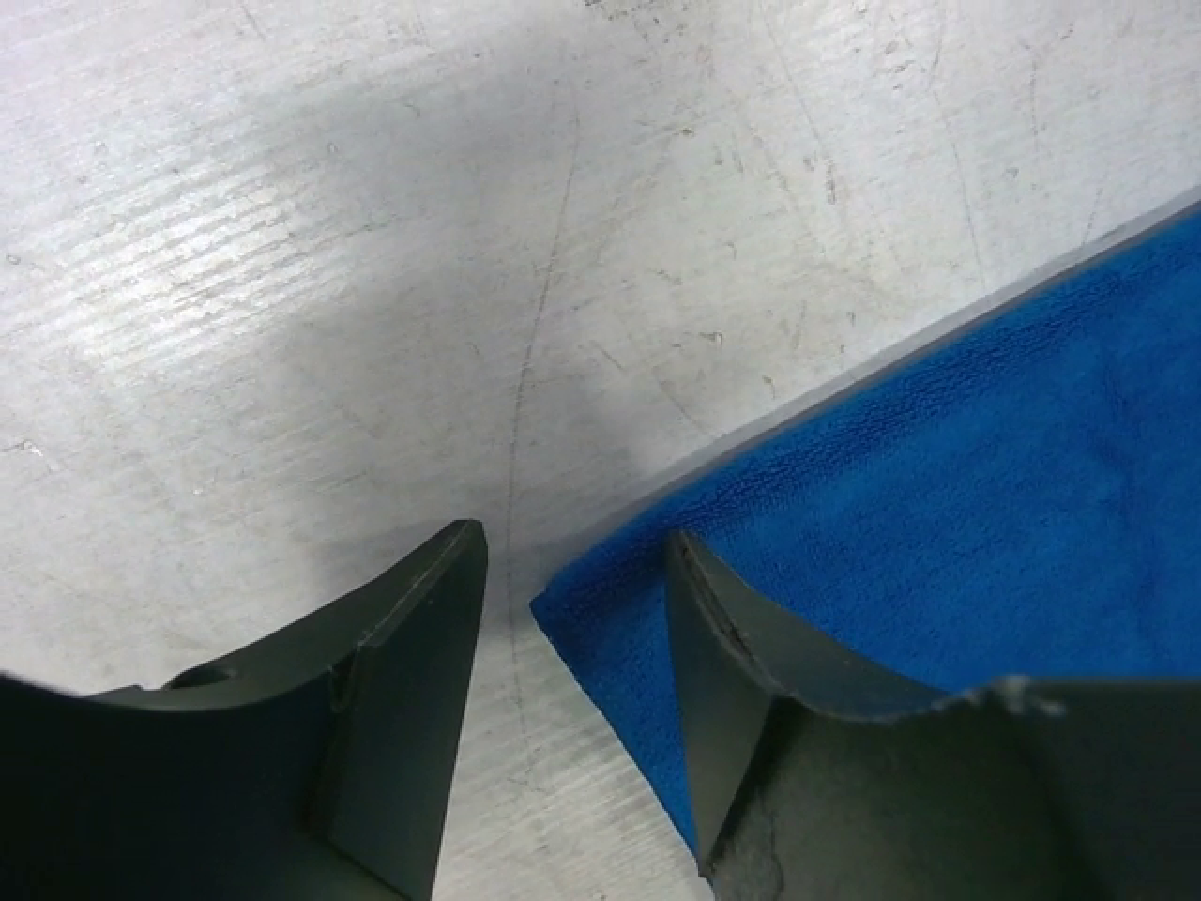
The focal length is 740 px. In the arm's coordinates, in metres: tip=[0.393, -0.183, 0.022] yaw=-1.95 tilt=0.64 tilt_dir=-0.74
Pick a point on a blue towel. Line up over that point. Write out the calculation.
Blue towel: at (986, 517)
Where the gripper would land: (563, 528)
Gap right in the picture: about 0.104 m
Gap up in the picture: about -0.005 m
Picture right, in the arm's axes = (cos(yaw), sin(yaw)) = (cos(-1.95), sin(-1.95)) = (-0.370, -0.929)
Picture up, in the arm's axes = (-sin(yaw), cos(yaw)) = (0.929, -0.370)
Move = gap right * picture right + gap up * picture up = 0.104 * (-0.370, -0.929) + (-0.005) * (0.929, -0.370) = (-0.043, -0.095) m
New position = tip + move = (0.393, -0.183) + (-0.043, -0.095) = (0.350, -0.278) m
Length of the move = sqrt((-0.043)^2 + (-0.095)^2) = 0.104 m
Lined up to begin with (within 0.02 m)? 0.104 >= 0.02, so no
